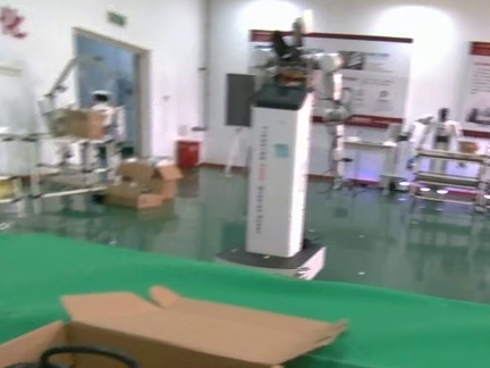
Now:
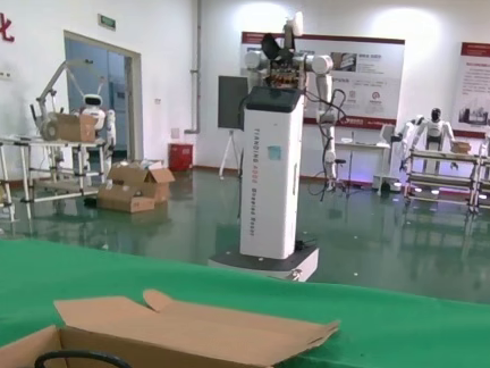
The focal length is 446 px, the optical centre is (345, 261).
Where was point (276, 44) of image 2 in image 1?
[283, 42]
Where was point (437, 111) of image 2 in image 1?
[444, 111]
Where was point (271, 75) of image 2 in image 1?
[280, 73]
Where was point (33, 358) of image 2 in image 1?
[39, 353]
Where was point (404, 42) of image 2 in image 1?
[412, 41]
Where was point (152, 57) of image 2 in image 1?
[161, 54]
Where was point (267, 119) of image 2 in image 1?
[274, 117]
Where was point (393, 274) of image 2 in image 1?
[398, 273]
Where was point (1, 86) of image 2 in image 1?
[11, 82]
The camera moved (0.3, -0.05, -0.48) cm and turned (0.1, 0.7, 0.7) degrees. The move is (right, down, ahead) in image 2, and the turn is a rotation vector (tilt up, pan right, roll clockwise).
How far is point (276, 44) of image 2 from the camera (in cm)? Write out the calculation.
In image 1: (283, 42)
Lens distortion: small
Corrected for the turn = (283, 42) rotated by (-0.1, -0.7, -0.7) degrees = (275, 43)
Shift in x = 275 - 276 = -1 px, too small to triangulate
Depth by eye ≈ 239.9 cm
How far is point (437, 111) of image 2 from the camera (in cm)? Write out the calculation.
In image 1: (444, 111)
Lens distortion: small
Corrected for the turn = (444, 111) rotated by (-0.1, -0.7, -0.7) degrees = (436, 111)
Shift in x = 436 - 437 = -1 px, too small to triangulate
Depth by eye ≈ 585.9 cm
